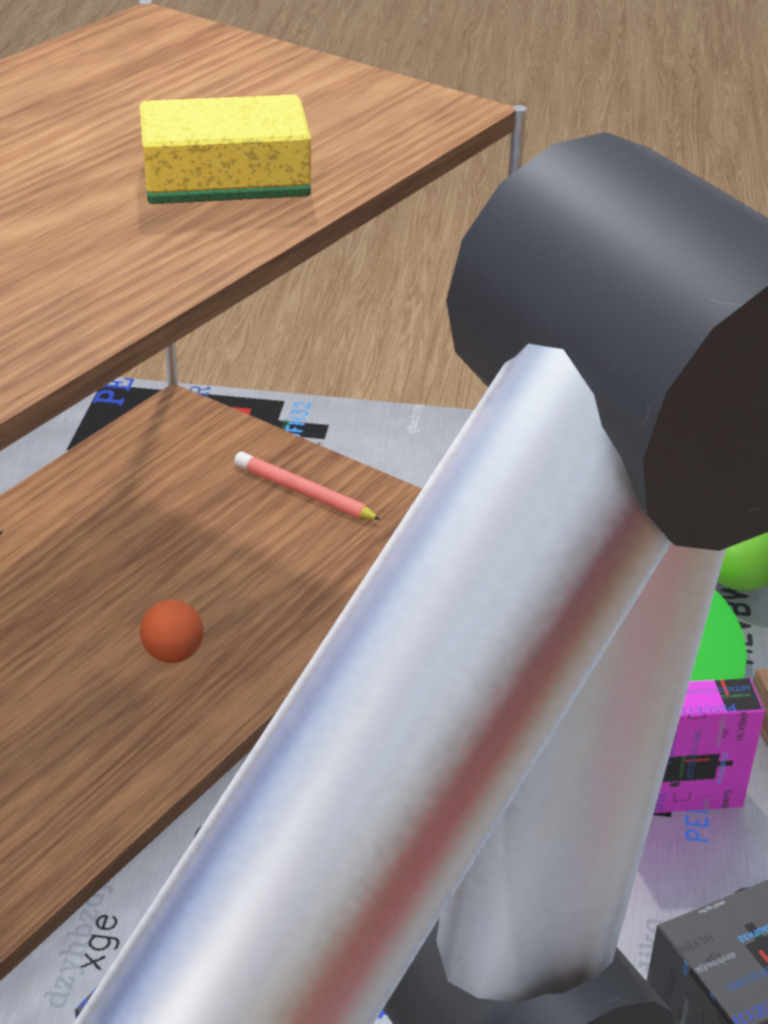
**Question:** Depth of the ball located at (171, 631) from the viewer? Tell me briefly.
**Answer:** About 0.986 metres.

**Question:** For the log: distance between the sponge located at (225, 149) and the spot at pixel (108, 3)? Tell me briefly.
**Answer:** Approximately 3.127 metres.

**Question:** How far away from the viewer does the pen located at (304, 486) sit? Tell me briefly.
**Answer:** The camera is 1.149 metres from the pen located at (304, 486).

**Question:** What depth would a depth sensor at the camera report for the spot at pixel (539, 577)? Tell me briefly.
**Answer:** Approximately 0.421 metres.

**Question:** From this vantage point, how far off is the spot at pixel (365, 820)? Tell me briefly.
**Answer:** I'd say 0.409 metres.

